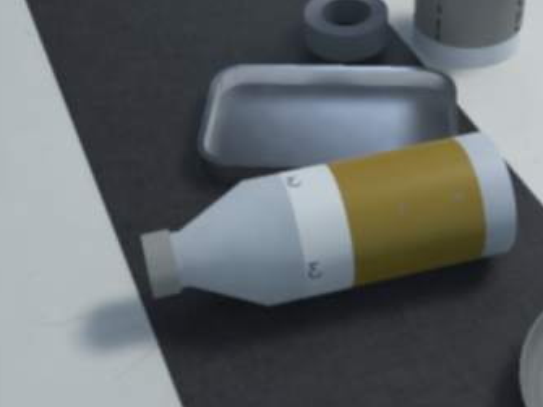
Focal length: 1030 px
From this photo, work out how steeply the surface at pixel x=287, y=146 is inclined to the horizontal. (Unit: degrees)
0 degrees
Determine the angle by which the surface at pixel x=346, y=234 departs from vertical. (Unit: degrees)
37 degrees
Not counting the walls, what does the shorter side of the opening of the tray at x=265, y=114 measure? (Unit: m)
0.083m
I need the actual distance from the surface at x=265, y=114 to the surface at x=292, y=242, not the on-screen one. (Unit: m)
0.156m
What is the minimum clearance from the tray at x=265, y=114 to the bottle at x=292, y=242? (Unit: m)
0.012m
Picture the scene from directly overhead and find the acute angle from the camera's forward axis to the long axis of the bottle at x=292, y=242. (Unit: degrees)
80 degrees
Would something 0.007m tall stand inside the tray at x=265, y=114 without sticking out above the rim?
Yep
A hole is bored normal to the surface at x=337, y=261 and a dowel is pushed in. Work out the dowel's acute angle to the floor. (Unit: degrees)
13 degrees
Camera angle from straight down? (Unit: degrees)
46 degrees
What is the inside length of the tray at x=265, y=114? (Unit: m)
0.135m
